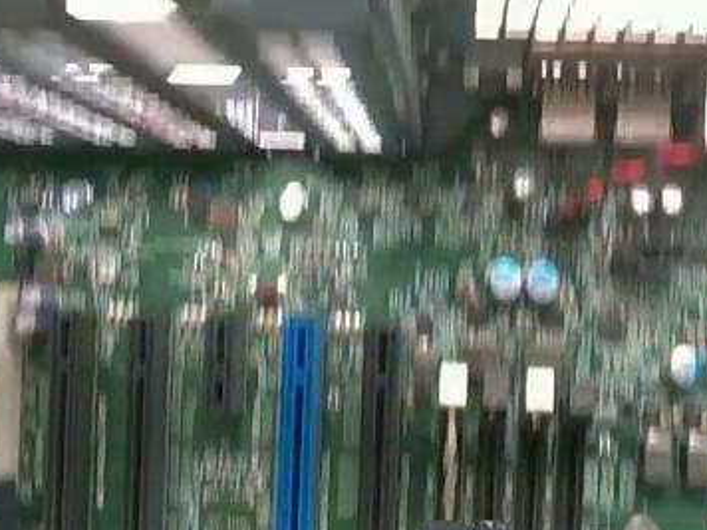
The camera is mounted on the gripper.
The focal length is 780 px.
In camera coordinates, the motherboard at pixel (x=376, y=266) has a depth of 205 millimetres.
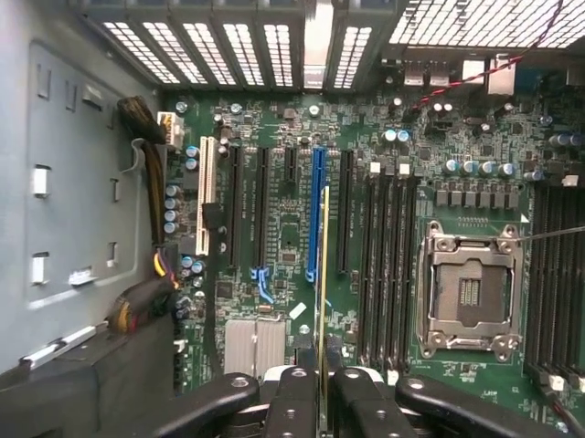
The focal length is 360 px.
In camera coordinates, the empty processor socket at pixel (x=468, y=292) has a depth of 265 millimetres.
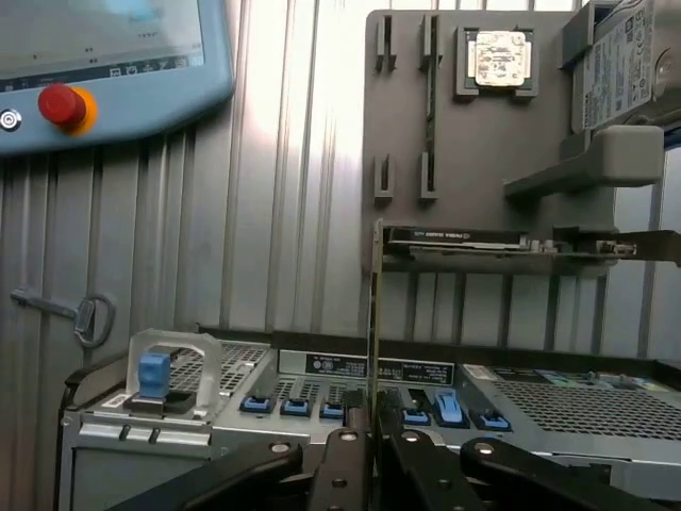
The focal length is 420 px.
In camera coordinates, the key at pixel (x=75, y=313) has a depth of 354 millimetres.
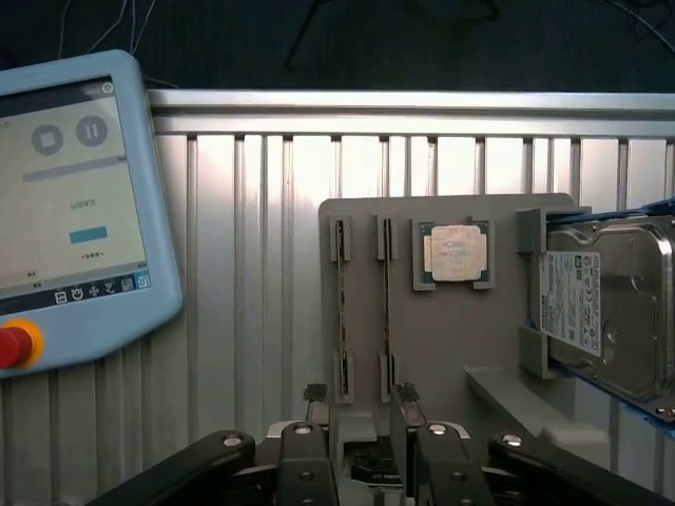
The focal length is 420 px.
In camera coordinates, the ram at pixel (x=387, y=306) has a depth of 328 millimetres.
